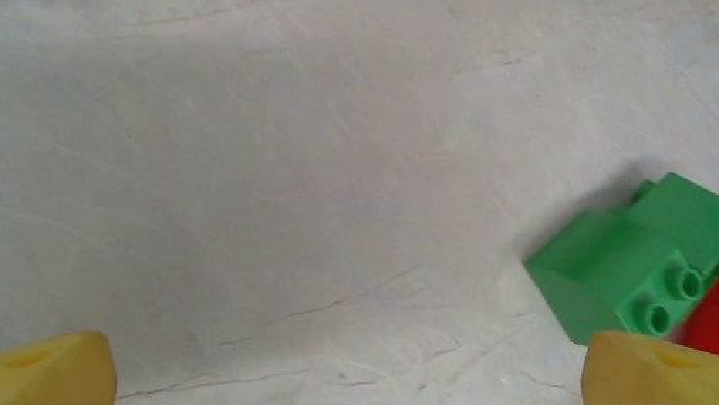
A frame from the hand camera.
Is the green lego at (631, 269) less or more of a hazard to an arm working on the left side of the view than to one on the right?
less
If the camera pans steadily, which direction, left or right, makes the green lego at (631, 269) drop out of view soonest?
left
